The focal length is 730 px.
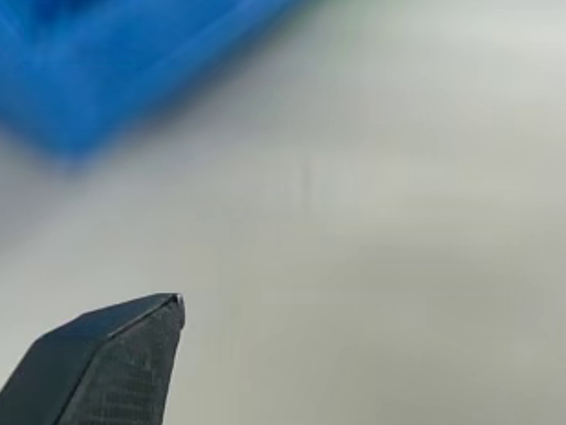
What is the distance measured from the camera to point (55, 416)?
6.6 centimetres

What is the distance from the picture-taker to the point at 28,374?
72mm

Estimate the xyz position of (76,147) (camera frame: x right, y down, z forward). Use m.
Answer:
(-0.051, -0.016, 0.190)

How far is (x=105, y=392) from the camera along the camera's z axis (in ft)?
0.246

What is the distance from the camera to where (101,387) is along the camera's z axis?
74 mm

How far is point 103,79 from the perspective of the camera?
0.190m

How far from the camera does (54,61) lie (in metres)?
0.182

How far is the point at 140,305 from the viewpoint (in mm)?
94

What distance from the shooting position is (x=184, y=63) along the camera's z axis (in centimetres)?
20.6

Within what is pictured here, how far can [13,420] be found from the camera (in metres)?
0.066
